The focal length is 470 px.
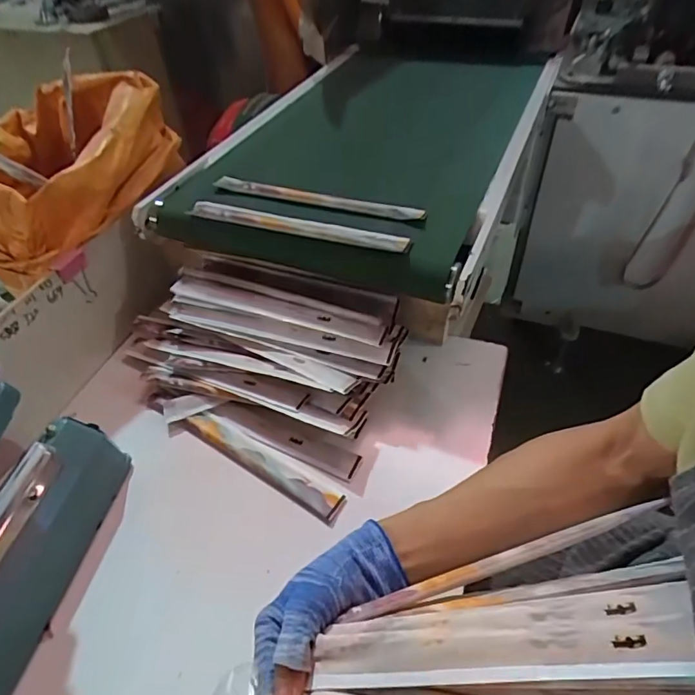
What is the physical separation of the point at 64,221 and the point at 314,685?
0.567 m

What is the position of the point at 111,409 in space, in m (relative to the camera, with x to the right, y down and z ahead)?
(-0.300, 0.079, 0.602)

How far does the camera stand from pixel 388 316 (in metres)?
0.580

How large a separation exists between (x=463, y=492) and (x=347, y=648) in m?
0.134

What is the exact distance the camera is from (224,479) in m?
0.519

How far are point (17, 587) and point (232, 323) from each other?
0.321 meters

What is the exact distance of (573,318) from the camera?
109.9 cm

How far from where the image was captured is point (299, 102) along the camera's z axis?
95.4 centimetres

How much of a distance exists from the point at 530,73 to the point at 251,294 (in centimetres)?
112.5

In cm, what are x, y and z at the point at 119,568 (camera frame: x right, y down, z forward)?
(-22.2, 21.5, 46.2)

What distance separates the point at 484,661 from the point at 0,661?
384 mm

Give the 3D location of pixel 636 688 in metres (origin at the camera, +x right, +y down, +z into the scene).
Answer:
(0.148, 0.175, 0.243)

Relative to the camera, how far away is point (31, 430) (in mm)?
551

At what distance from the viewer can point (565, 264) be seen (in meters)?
1.040

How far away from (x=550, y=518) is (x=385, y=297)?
31.2 cm

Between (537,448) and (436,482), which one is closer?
(537,448)

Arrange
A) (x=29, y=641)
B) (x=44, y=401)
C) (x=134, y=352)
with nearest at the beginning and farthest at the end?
(x=29, y=641) < (x=44, y=401) < (x=134, y=352)

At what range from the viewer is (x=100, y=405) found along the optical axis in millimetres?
603

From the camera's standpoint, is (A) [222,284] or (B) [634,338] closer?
(A) [222,284]

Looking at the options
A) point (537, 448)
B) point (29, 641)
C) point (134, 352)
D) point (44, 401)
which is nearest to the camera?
point (537, 448)

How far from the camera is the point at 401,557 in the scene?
1.128 ft

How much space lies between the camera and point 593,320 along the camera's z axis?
1088mm

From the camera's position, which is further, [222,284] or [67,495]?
[222,284]
